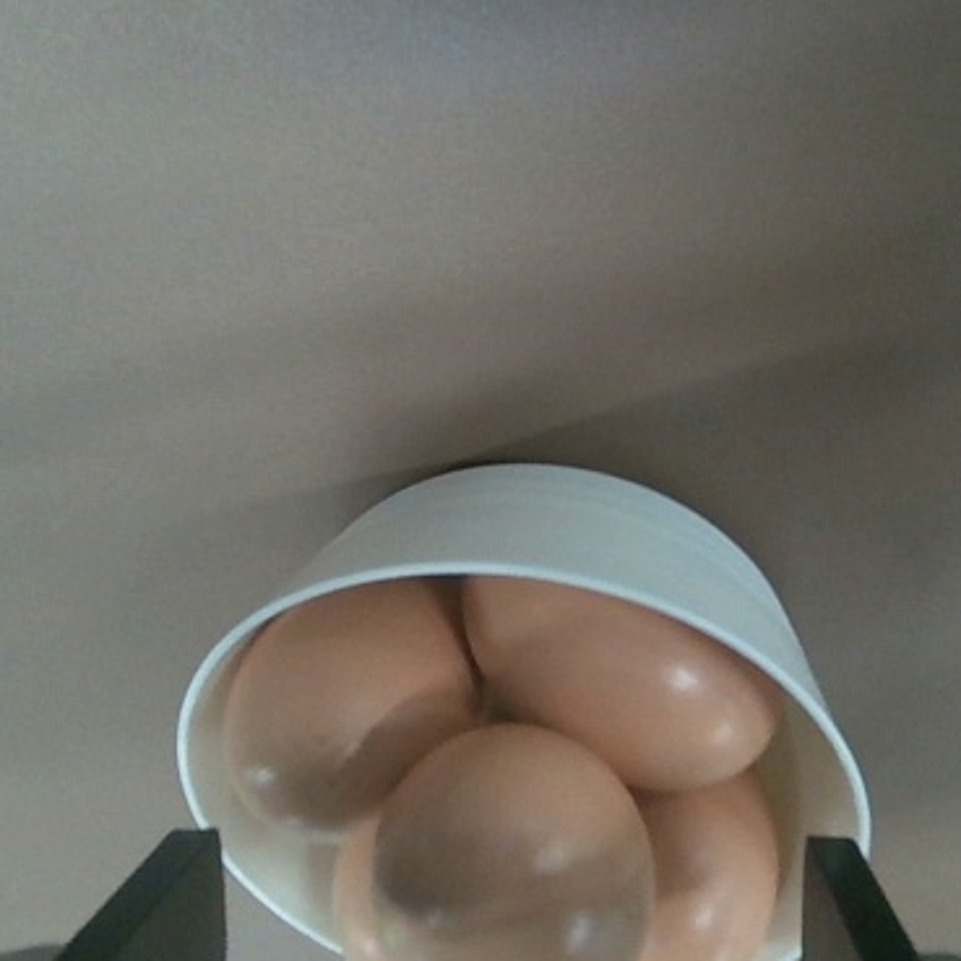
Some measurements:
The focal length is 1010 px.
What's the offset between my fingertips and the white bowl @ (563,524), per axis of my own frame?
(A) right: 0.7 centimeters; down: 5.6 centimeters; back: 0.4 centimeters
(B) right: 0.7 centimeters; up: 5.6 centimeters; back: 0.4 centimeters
B
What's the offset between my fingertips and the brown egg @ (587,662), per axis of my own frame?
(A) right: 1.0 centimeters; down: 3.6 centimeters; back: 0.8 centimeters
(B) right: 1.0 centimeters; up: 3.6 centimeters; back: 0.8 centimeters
B
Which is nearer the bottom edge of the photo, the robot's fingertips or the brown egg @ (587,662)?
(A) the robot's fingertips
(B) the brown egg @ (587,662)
A
